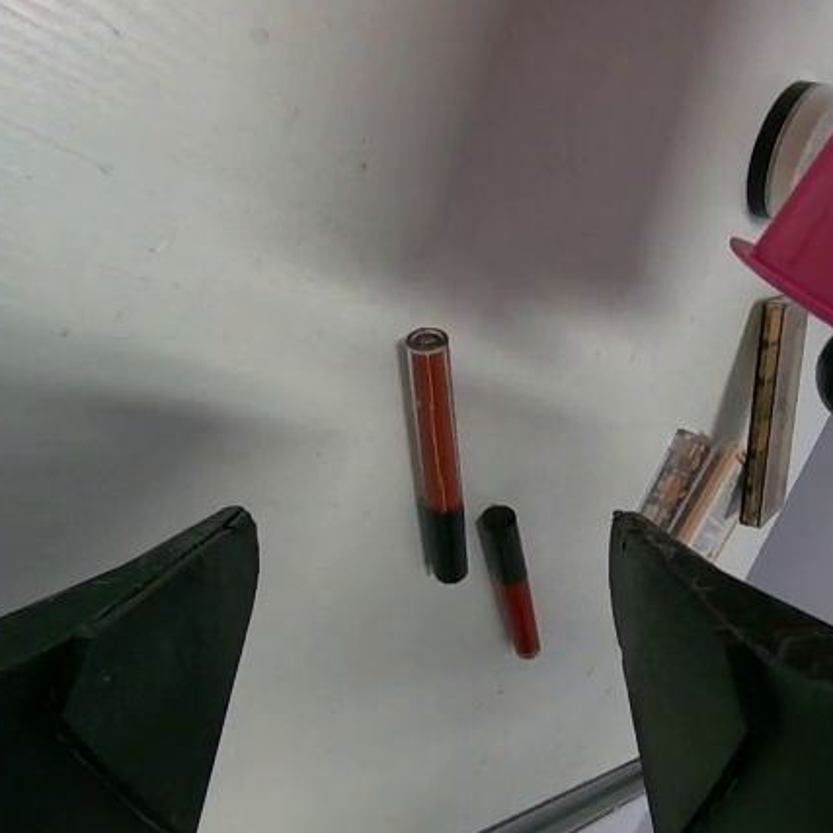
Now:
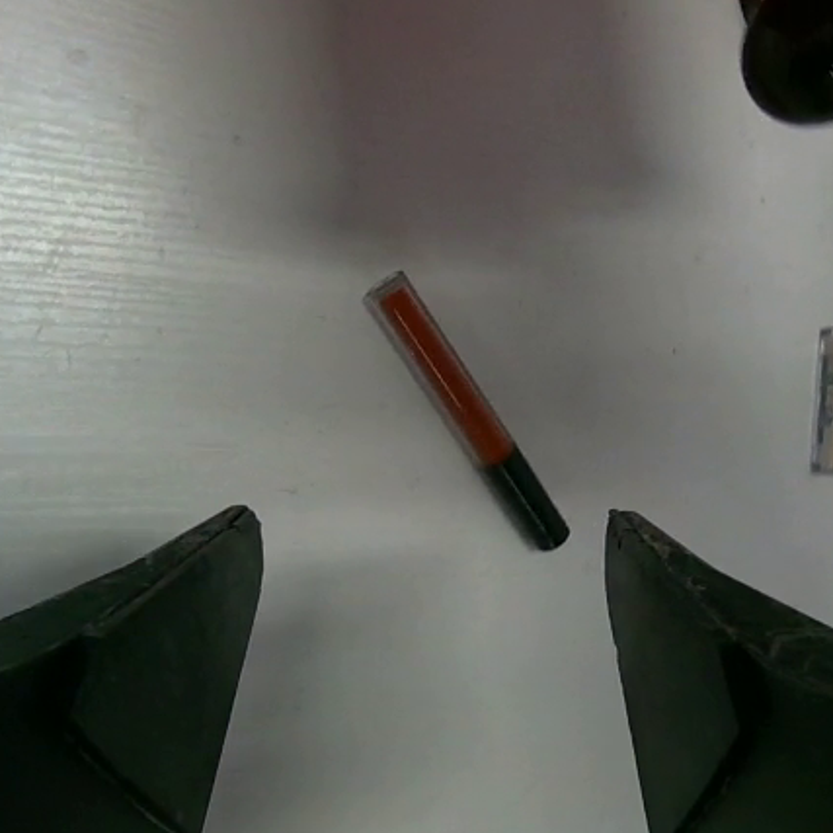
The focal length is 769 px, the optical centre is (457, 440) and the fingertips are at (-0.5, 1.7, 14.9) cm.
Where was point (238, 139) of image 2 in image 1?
[364, 168]
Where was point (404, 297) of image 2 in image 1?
[440, 358]
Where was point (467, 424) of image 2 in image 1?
[434, 472]
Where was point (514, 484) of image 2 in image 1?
[445, 526]
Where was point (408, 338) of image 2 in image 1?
[426, 393]
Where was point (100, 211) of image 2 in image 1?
[219, 208]
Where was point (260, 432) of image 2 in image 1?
[274, 446]
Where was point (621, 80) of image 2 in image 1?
[654, 196]
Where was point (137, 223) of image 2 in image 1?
[247, 228]
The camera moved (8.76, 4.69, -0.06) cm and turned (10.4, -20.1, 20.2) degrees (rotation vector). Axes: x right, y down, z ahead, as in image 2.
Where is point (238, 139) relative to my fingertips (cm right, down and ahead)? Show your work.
Match in image 1: (364, 168)
Lens distortion: small
With the camera's turn undone = (364, 168) rotated by (-10.4, 20.1, -20.2) degrees = (569, 315)
Shift in x = 569 - 238 = 331 px
Pixels from centre = 569 - 457 = 112 px
Depth = (focal length · move right - pixels from centre · move ahead) / shift = (769 · 8.76 - 112 · (-0.06)) / 331 = (6736.44 - (-6.72)) / 331 = 6743.16 / 331 = 20.4 cm
Right of the camera = (x - centre x) · depth / focal length = (238 - 457) · 20.4 / 769 = -5.8 cm
Down from the camera = (y - centre y) · depth / focal length = (139 - 440) · 20.4 / 769 = -8.0 cm
From the fingertips = (right, down, depth) - fingertips = (-5.8, -8.0, 20.4) - (-0.5, 1.7, 14.9) = (-5.3, -9.7, 5.5) cm
Between the fingers? no
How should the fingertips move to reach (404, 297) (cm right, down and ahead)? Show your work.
Match in image 1: (440, 358)
Lens distortion: small
With the camera's turn undone = (440, 358) rotated by (-10.4, 20.1, -20.2) degrees = (710, 458)
Shift in x = 710 - 404 = 306 px
Pixels from centre = 710 - 457 = 253 px
Depth = (focal length · move right - pixels from centre · move ahead) / shift = (769 · 8.76 - 253 · (-0.06)) / 306 = (6736.44 - (-15.18)) / 306 = 6751.62 / 306 = 22.1 cm
Right of the camera = (x - centre x) · depth / focal length = (404 - 457) · 22.1 / 769 = -1.5 cm
Down from the camera = (y - centre y) · depth / focal length = (297 - 440) · 22.1 / 769 = -4.1 cm
From the fingertips = (right, down, depth) - fingertips = (-1.5, -4.1, 22.1) - (-0.5, 1.7, 14.9) = (-1.0, -5.8, 7.2) cm
Between the fingers? no
